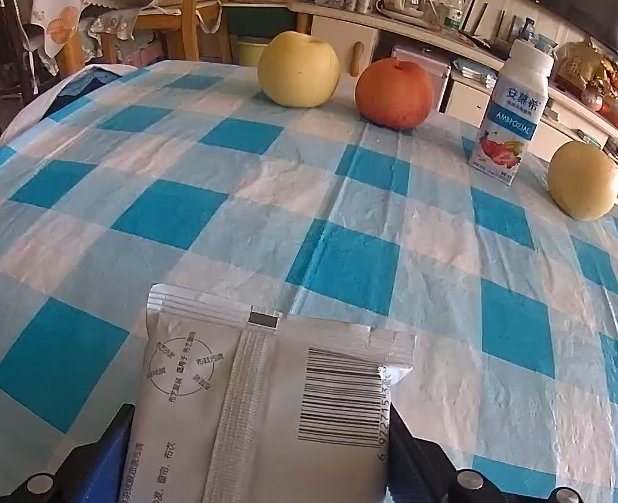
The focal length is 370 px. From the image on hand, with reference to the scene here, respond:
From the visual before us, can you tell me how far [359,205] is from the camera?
0.806ft

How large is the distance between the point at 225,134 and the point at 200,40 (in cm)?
159.9

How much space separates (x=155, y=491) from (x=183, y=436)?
1.8 cm

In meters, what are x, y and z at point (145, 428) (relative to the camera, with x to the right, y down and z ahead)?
(-0.045, 0.049, 0.087)

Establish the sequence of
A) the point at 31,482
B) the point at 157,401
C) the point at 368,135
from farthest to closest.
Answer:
the point at 368,135 > the point at 157,401 > the point at 31,482

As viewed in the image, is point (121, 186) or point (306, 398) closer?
point (306, 398)

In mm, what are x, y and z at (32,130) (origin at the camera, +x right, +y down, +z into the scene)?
(-265, -136, 277)

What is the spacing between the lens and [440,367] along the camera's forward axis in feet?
0.542

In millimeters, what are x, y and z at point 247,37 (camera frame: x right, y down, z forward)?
(-228, -947, 1402)

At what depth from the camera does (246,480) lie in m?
0.081

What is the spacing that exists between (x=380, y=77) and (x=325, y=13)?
3.671ft

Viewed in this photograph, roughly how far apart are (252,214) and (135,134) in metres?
0.155

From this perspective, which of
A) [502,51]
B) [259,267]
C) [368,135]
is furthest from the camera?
[502,51]

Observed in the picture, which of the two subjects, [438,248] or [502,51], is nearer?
[438,248]

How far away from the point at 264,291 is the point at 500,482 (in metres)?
0.149

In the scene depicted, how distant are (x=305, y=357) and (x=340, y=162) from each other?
20.2 cm

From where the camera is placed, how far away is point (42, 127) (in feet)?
0.933

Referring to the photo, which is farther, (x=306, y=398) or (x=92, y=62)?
(x=92, y=62)

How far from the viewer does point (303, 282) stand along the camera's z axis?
0.620ft

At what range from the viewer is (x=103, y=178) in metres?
0.234

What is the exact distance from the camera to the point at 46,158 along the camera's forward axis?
0.252 metres

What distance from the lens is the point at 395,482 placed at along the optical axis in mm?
85

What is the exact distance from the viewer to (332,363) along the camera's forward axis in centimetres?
11.0
